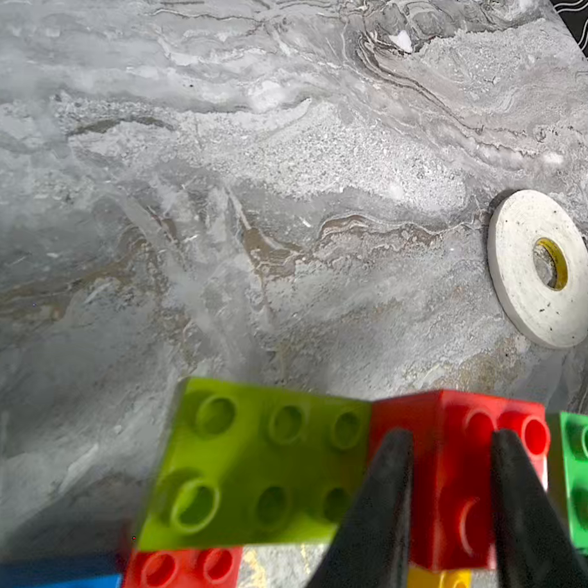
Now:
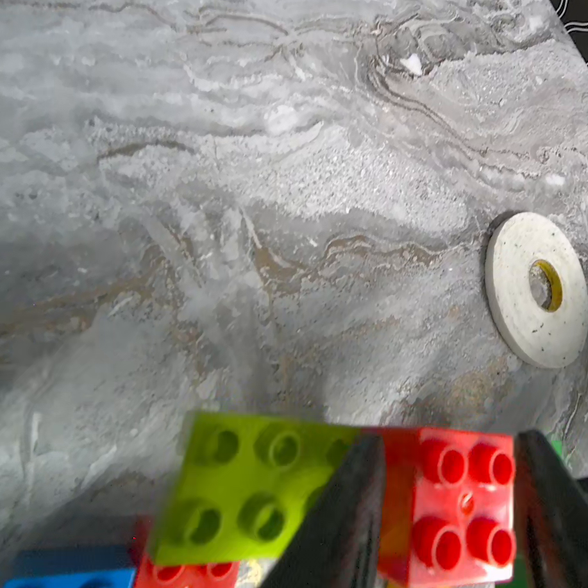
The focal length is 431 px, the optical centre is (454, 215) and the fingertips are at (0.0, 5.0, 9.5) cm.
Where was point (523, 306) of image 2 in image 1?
[529, 285]
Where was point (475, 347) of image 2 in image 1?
[482, 329]
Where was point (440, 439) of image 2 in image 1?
[464, 403]
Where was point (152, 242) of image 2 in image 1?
[130, 224]
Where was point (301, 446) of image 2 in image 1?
[307, 418]
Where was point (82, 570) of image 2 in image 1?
[59, 580]
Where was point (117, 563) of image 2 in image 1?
[100, 571]
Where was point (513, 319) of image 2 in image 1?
[519, 298]
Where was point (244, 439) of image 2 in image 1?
[242, 408]
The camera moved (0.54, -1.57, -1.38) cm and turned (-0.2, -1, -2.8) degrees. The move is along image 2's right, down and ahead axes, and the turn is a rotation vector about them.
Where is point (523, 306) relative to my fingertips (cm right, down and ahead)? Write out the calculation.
Match in image 1: (529, 285)
Lens distortion: small, but non-square pixels can throw off triangulation
Estimated depth ≈ 33.3 cm
Right of the camera ≈ 5.3 cm
Down from the camera ≈ 6.6 cm
From the fingertips = (right, down, depth) - fingertips = (5.3, 6.6, 33.3) - (0.0, 5.0, 9.5) = (5.3, 1.6, 23.8) cm
Between the fingers? no
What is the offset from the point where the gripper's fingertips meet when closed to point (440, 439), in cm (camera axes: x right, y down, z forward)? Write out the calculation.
Match in image 1: (464, 403)
Lens distortion: small
With the camera's turn undone = (464, 403) rotated by (0.2, 1, 2.8) degrees = (462, 402)
Disparity in y = 402 - 439 = -37 px
Pixels from centre = 402 - 215 = 187 px
Depth = (focal length · move down - pixels from centre · move ahead) / disparity = (431 · (-1.57) - 187 · (-1.38)) / (-37) = (-676.67 - (-258.06)) / (-37) = -418.61 / (-37) = 11.3 cm
Right of the camera ≈ -0.4 cm
Down from the camera ≈ 5.5 cm
From the fingertips = (right, down, depth) - fingertips = (-0.4, 5.5, 11.3) - (0.0, 5.0, 9.5) = (-0.4, 0.5, 1.8) cm
Between the fingers? maybe
